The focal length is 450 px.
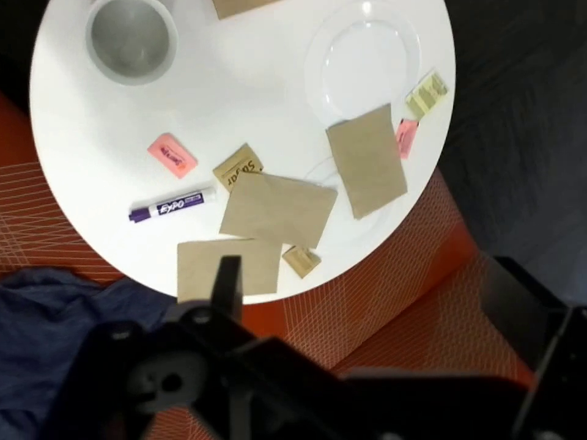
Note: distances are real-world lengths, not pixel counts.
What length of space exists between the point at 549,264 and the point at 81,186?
2.008m

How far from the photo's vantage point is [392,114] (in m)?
0.689

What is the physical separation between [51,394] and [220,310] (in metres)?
0.938

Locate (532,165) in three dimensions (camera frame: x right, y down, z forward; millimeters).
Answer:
(886, -204, 1707)

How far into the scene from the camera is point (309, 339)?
111.2 cm

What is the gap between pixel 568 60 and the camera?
1539 mm

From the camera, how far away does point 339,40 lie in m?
0.608

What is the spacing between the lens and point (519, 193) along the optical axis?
5.746 ft

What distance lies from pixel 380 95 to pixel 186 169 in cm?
30.2

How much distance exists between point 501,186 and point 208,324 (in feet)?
5.862

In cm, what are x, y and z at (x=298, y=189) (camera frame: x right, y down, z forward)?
(0.7, -4.8, 69.4)

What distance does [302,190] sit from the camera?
0.698m

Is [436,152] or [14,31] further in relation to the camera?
[14,31]

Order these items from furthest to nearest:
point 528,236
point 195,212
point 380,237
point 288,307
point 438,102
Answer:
point 528,236
point 288,307
point 380,237
point 438,102
point 195,212

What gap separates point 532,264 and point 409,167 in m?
1.511

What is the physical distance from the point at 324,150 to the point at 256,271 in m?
0.227

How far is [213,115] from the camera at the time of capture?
595mm

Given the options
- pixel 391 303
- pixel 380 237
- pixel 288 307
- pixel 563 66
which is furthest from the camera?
pixel 563 66

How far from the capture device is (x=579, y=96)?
5.345 feet

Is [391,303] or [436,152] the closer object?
[436,152]

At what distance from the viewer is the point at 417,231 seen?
1075 millimetres

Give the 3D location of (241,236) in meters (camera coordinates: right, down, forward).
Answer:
(-0.081, 0.026, 0.699)

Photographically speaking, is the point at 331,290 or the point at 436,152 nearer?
the point at 436,152
